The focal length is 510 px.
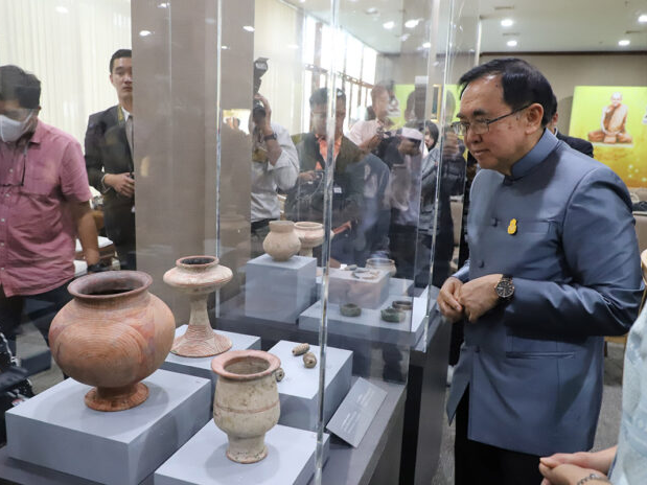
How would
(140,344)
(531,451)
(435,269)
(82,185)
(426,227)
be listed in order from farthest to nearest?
1. (435,269)
2. (426,227)
3. (82,185)
4. (531,451)
5. (140,344)

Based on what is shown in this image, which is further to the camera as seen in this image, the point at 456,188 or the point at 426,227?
the point at 456,188

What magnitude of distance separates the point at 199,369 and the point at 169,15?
1.21 metres

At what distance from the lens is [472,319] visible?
1.30m

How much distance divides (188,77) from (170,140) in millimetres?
237

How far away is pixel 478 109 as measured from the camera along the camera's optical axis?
4.09 feet

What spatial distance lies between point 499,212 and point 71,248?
53.6 inches

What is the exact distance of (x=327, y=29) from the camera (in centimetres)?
135

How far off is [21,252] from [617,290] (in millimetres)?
1720

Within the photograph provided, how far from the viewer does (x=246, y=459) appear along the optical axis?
103cm

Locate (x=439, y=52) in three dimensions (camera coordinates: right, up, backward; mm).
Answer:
(468, 766, -2066)

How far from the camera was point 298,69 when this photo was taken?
1617mm

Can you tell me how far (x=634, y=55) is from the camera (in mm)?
8772

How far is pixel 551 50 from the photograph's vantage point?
9077 millimetres

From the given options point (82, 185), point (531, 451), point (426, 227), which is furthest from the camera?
point (426, 227)

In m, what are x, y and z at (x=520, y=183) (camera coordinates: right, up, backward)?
(0.49, 0.15, -1.27)

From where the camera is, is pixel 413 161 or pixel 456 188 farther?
pixel 456 188

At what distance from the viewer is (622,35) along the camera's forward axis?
7.67m

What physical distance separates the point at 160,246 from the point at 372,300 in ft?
2.68

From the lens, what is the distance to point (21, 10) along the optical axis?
151 centimetres

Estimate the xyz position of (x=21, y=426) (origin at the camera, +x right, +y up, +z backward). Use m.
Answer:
(-0.64, -0.39, -1.08)

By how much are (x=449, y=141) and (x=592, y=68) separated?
8182mm

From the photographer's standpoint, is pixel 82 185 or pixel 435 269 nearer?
pixel 82 185
